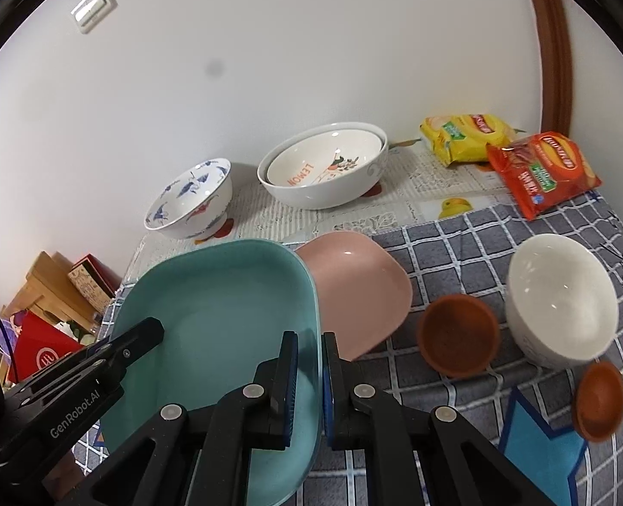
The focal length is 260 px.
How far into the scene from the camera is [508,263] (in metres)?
0.228

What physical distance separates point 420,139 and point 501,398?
446 mm

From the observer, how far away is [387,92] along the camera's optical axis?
1.299 feet

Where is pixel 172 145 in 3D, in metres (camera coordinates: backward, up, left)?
(-0.443, 0.218, 0.272)

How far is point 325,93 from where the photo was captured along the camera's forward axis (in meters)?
0.400

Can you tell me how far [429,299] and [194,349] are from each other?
21.0 cm

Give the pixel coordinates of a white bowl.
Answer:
(561, 298)

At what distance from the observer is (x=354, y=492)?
141 millimetres

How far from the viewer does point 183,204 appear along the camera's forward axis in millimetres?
476

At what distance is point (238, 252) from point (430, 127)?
15.10 inches

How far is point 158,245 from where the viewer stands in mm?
481

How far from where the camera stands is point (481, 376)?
0.165 meters

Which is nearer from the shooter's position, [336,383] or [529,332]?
[336,383]

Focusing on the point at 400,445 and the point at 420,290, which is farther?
the point at 420,290

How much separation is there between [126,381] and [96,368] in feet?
0.199

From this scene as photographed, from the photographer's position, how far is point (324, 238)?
0.297m

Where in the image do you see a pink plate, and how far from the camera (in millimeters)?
[359, 289], 264 millimeters

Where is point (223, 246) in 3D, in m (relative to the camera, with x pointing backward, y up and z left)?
(-0.156, 0.004, 0.054)

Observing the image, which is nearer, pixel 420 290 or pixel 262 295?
pixel 262 295
